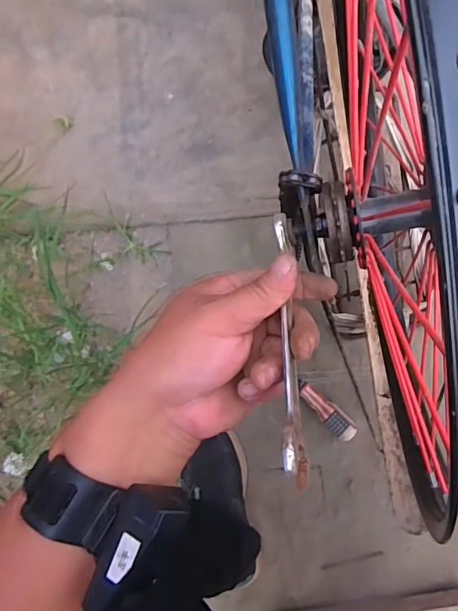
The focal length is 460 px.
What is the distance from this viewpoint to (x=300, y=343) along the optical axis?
0.868ft

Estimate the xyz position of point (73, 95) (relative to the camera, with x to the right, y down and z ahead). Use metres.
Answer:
(-0.232, -0.335, 0.872)

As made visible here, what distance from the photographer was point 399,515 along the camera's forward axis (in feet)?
1.592

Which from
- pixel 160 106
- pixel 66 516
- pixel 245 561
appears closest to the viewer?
pixel 66 516

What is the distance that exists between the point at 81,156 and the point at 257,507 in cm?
65.6

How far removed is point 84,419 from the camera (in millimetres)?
279

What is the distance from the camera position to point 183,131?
0.832 m

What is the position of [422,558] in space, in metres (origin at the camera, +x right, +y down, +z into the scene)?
(0.309, 0.405, 0.636)

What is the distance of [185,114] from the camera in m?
0.832

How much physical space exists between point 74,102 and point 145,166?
15.3 cm

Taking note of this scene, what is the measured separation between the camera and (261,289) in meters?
0.275

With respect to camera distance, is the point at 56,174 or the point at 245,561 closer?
the point at 245,561

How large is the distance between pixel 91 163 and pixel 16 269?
220 millimetres

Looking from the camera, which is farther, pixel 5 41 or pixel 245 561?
pixel 5 41

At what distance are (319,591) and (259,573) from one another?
0.102 metres

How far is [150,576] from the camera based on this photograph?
24.2 cm

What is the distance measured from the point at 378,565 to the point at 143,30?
3.141 feet

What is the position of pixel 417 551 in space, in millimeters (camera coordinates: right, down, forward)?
(302, 393, 640)

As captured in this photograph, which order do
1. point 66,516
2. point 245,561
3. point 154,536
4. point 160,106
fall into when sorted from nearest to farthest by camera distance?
point 154,536 < point 66,516 < point 245,561 < point 160,106

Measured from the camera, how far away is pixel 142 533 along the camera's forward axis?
0.239 meters

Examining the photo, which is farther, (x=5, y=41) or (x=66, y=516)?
(x=5, y=41)

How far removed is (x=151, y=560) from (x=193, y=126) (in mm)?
728

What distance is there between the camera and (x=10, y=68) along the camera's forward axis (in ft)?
2.975
